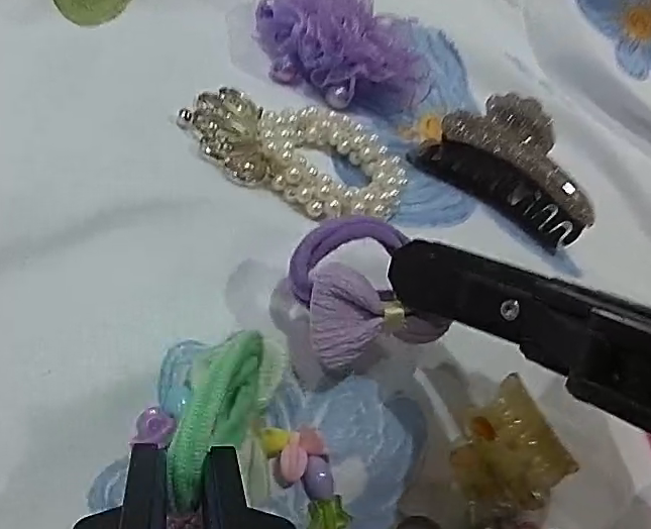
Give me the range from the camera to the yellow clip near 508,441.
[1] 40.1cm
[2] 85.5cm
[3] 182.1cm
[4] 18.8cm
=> 4
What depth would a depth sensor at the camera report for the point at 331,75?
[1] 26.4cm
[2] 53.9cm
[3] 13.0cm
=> 1
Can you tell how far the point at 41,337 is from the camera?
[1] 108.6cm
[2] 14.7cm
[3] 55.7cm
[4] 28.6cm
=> 2
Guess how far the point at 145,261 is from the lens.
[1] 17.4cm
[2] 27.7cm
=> 1
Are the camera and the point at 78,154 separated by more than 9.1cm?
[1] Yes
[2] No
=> 1
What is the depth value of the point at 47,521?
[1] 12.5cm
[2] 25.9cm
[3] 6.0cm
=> 1
